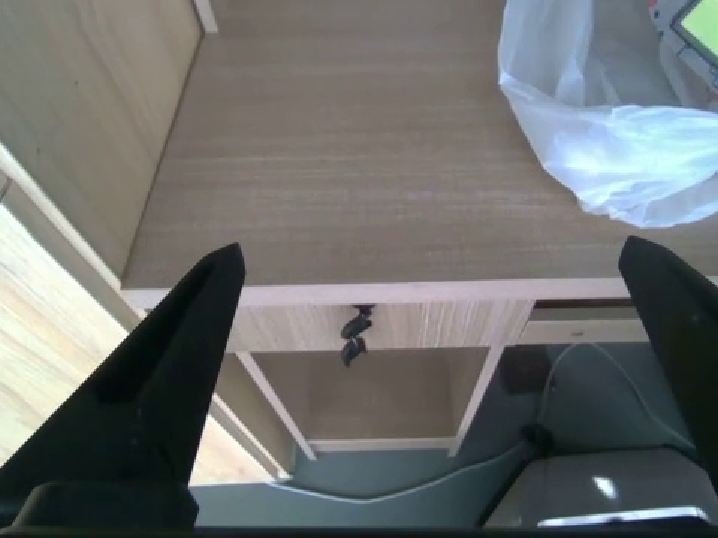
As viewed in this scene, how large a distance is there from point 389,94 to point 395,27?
115mm

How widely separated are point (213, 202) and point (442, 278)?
0.620ft

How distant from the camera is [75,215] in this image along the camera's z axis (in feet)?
1.033

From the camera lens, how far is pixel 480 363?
570 millimetres

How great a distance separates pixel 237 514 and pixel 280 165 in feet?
2.396

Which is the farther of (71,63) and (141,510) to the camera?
(71,63)

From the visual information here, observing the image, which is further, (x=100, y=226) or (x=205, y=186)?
(x=205, y=186)

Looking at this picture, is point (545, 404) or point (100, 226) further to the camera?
point (545, 404)

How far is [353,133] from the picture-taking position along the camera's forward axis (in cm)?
43.4

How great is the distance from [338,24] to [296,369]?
1.796ft

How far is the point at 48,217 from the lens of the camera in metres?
0.299

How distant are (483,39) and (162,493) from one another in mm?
530

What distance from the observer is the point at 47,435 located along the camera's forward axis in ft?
0.249

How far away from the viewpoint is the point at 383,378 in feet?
2.939

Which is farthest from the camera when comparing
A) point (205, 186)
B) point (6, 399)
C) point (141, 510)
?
point (6, 399)

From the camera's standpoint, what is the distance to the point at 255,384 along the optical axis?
26.76 inches

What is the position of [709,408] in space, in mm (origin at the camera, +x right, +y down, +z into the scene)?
(66, 26, 89)

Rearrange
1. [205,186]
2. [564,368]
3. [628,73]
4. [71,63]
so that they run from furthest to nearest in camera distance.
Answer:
[564,368], [628,73], [205,186], [71,63]

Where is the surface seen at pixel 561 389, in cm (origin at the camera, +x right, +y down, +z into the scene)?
(40.8, 24.2, 96.9)

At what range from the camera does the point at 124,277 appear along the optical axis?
14.34 inches

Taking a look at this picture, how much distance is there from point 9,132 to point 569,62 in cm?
39.5

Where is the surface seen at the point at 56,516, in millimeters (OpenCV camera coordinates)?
(-39, 32, 65)

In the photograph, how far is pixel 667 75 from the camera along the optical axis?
44.4 cm
